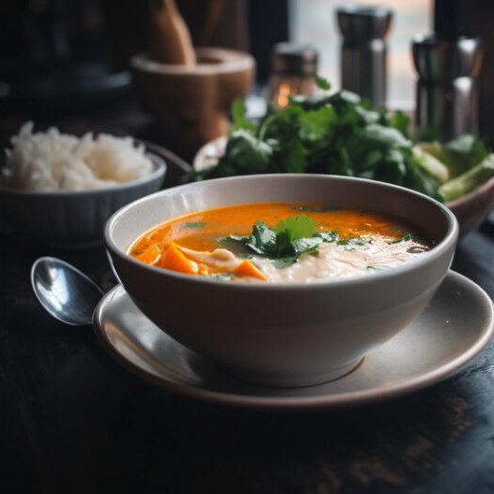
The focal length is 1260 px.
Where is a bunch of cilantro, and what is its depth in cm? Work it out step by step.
Position in the image: (345, 146)
Endpoints: (230, 134), (485, 157)
Span in the image = √((485 − 230)² + (157 − 134)²) = 256 px
Actual span ≈ 16.1 cm
Depth = focal length × actual span / span in the image = 1260 × 16.1 / 256 = 79.2 cm
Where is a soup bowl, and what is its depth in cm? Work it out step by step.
Position in the image: (284, 308)
Endpoints: (121, 283), (441, 280)
Span in the image = √((441 − 121)² + (283 − 280)²) = 320 px
Actual span ≈ 13.8 cm
Depth = focal length × actual span / span in the image = 1260 × 13.8 / 320 = 54.3 cm
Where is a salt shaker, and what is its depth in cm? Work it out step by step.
Position in the image: (446, 84)
Endpoints: (445, 39), (447, 139)
Span in the image = √((447 − 445)² + (139 − 39)²) = 100 px
Actual span ≈ 7.1 cm
Depth = focal length × actual span / span in the image = 1260 × 7.1 / 100 = 89.5 cm
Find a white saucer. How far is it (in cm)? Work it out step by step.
Position in the image: (360, 386)
Endpoints: (111, 355), (484, 346)
Span in the image = √((484 − 111)² + (355 − 346)²) = 373 px
Actual span ≈ 17.2 cm
Depth = focal length × actual span / span in the image = 1260 × 17.2 / 373 = 58.1 cm
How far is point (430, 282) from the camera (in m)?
0.553
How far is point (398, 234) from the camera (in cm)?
61.9
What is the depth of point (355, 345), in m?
0.547
